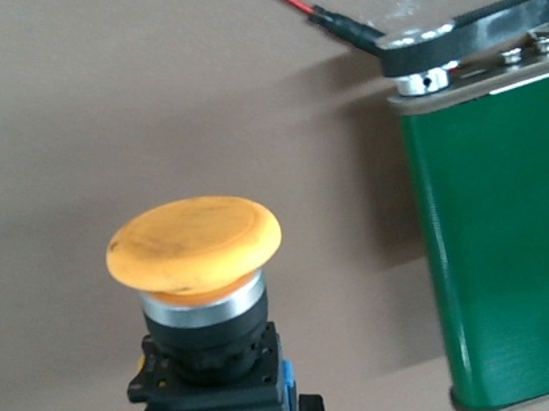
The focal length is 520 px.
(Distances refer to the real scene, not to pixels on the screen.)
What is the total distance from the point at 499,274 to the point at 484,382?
5.6 cm

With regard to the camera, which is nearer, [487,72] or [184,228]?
[184,228]

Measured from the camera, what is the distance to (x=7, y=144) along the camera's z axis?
23.8 centimetres

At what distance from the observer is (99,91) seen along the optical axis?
0.23m

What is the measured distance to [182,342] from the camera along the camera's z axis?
0.364 feet

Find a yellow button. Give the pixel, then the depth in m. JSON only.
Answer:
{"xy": [196, 303], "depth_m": 0.107}

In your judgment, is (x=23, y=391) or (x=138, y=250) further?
(x=23, y=391)

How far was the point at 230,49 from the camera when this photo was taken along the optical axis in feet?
0.78

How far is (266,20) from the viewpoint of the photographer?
23.4cm

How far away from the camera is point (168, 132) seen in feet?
0.81

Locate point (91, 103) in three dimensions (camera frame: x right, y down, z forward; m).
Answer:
(-0.084, -0.047, 0.236)

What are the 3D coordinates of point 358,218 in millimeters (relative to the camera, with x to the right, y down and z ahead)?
(44, 7, 274)

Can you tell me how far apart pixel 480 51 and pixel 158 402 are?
0.516 ft

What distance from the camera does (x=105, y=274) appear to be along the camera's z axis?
26.7cm

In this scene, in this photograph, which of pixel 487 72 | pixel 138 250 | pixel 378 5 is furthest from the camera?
pixel 378 5

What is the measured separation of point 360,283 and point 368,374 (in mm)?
65

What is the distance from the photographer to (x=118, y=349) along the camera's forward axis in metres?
0.28

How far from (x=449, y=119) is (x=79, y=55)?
0.522 feet
